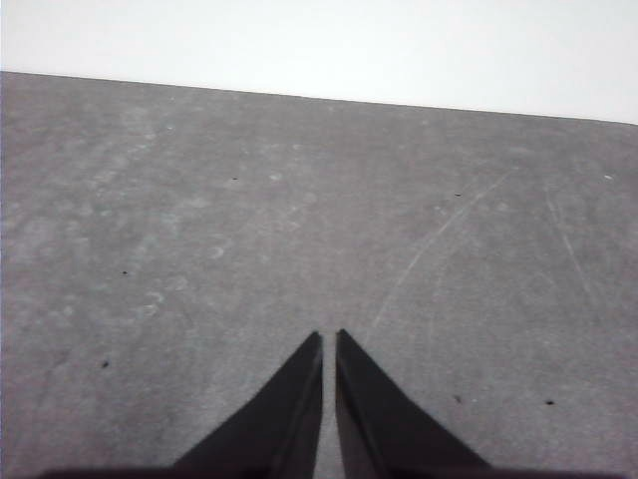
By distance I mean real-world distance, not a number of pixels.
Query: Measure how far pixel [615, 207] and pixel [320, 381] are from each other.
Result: 47.7 cm
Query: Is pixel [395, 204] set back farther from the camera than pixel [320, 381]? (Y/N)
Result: Y
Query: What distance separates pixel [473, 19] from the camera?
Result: 61.0 cm
